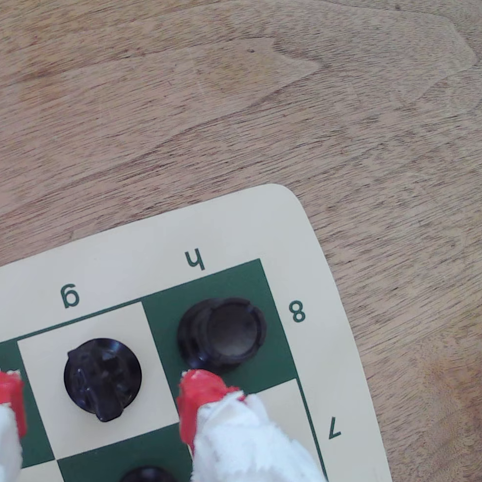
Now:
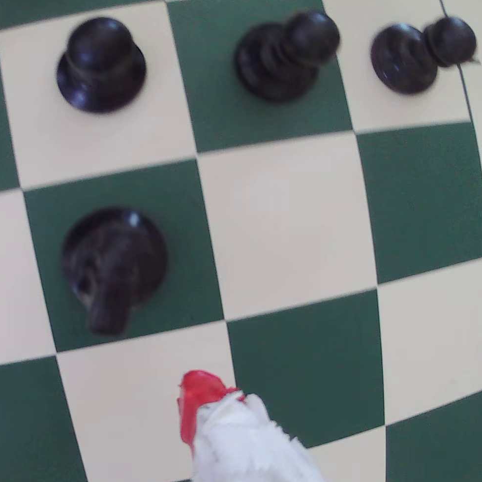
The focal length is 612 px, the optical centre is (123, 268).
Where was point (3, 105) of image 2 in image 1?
out of view
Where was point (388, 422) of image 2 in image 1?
out of view
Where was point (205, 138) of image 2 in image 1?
out of view
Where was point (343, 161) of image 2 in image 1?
out of view
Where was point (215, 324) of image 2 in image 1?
out of view
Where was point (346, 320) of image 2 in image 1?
out of view
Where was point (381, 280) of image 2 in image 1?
out of view
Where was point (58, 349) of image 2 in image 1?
out of view
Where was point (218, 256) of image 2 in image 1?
out of view
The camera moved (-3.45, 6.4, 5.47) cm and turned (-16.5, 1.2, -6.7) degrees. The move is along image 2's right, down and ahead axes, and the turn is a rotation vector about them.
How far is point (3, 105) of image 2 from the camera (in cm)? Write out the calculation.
Match in image 1: out of view, so can't triangulate
Estimated depth ~ 12.6 cm
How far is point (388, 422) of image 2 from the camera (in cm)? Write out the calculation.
Match in image 1: out of view, so can't triangulate
Estimated depth ~ 13.8 cm
